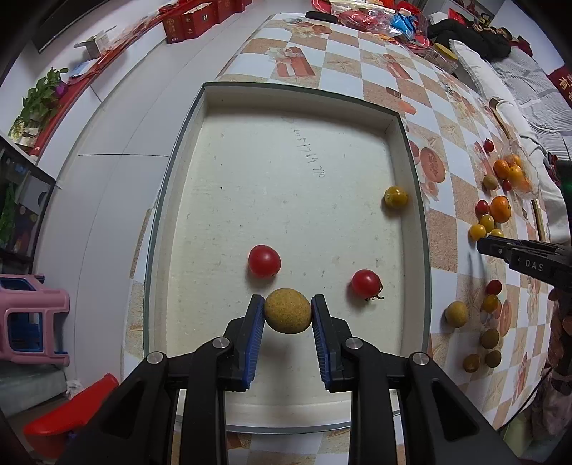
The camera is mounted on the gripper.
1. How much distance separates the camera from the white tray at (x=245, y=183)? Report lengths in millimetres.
181
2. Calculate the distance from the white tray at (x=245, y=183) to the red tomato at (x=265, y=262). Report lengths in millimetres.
75
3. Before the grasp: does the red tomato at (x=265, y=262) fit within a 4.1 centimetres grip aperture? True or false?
True
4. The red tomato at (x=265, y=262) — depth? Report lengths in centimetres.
15
